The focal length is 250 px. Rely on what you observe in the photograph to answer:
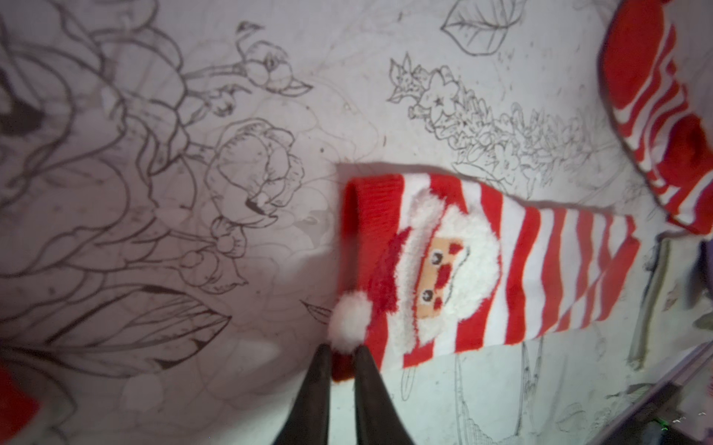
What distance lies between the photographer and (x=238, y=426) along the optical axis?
0.296ft

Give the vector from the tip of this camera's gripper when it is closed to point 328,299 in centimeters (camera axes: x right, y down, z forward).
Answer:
(-0.6, -2.0, 0.3)

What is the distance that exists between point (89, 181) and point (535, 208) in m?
0.19

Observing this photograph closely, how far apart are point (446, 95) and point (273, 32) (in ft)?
0.24

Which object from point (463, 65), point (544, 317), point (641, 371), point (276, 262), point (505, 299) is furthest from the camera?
point (641, 371)

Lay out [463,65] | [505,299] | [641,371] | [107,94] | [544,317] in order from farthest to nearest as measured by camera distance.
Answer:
[641,371] > [544,317] > [505,299] > [463,65] > [107,94]

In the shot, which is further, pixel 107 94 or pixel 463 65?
pixel 463 65

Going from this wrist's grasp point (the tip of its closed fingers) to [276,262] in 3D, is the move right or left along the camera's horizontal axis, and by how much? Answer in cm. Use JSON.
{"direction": "left", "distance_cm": 2.4}

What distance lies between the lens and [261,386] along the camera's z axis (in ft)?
0.30

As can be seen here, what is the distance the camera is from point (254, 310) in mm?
87

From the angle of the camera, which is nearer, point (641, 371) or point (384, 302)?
point (384, 302)

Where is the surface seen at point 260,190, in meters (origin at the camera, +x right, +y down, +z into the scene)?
(-0.027, -0.009, 0.081)

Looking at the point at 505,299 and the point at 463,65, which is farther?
the point at 505,299

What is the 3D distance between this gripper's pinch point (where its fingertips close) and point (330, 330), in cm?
1.1

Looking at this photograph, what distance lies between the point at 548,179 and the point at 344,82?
137 mm

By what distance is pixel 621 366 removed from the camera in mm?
246

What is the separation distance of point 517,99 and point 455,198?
0.214 ft

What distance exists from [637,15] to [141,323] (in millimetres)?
286

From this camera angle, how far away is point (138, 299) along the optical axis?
0.236ft

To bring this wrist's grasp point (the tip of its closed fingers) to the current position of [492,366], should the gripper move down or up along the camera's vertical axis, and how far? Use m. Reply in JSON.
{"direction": "down", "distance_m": 0.035}

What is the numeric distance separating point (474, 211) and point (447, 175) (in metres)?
0.02

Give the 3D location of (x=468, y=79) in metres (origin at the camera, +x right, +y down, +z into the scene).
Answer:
(0.056, -0.058, 0.111)

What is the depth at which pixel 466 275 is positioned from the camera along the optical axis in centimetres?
11.6

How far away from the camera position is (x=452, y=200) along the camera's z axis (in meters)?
0.11

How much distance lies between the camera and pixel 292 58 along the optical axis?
0.262ft

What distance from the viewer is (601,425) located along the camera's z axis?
0.808 ft

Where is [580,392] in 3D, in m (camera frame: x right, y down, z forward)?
(0.203, 0.140, 0.214)
